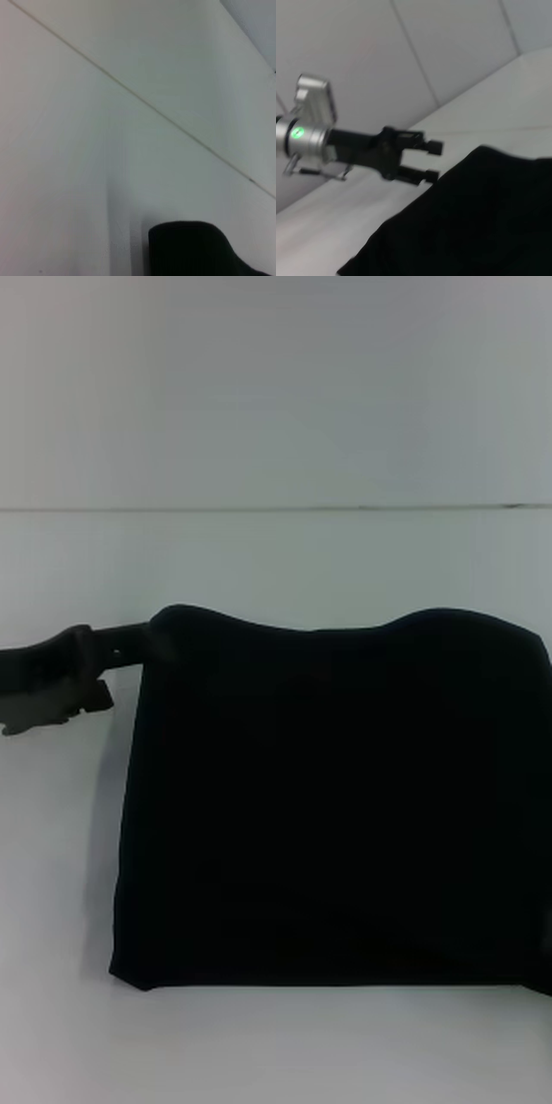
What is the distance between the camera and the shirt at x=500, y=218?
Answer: 36.9 centimeters
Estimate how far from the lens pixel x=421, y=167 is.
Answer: 63.3 centimeters
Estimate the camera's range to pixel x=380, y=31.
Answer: 94.0 centimeters
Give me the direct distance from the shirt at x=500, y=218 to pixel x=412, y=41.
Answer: 72.5 centimeters
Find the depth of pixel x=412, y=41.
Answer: 99.1 centimeters
